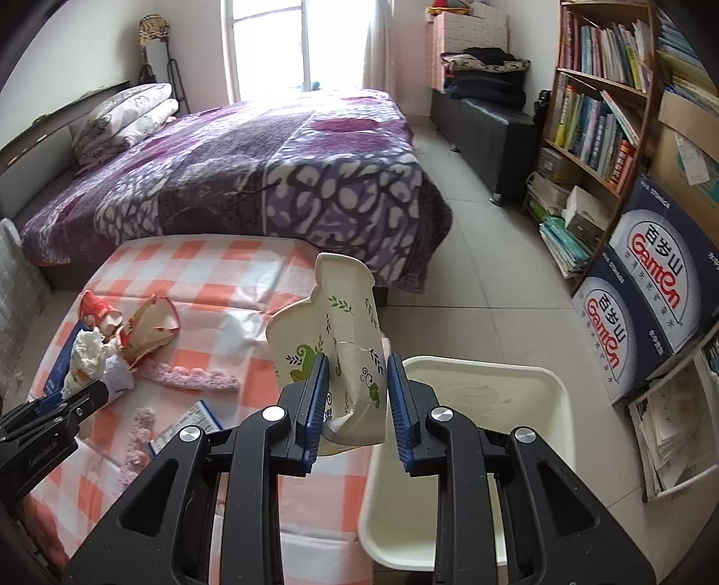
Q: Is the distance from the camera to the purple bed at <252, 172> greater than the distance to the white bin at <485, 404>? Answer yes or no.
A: yes
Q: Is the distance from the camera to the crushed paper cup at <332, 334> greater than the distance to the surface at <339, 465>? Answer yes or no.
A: no
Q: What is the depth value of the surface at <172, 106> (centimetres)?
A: 126.7 cm
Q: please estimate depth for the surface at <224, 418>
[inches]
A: 9.4 in
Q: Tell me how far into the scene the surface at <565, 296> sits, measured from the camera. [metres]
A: 0.700 m
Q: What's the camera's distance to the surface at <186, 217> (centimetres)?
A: 46.7 cm
